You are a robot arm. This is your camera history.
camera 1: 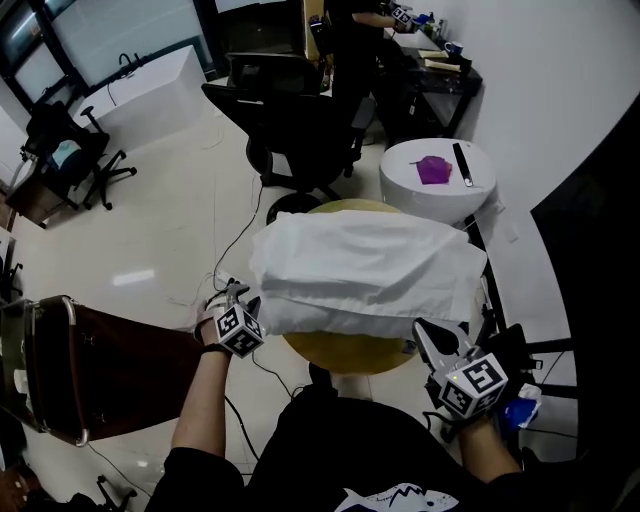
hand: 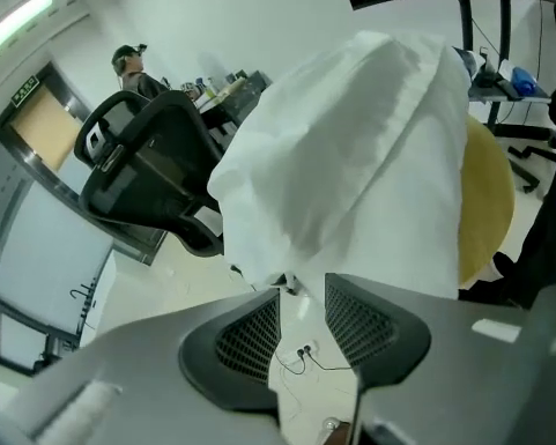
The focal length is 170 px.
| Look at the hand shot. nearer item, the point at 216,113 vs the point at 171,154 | point at 171,154 |
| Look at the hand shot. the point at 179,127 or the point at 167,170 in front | point at 179,127 |
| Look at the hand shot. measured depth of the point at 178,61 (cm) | 118.9 |
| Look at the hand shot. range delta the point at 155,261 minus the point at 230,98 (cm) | 117.8 |
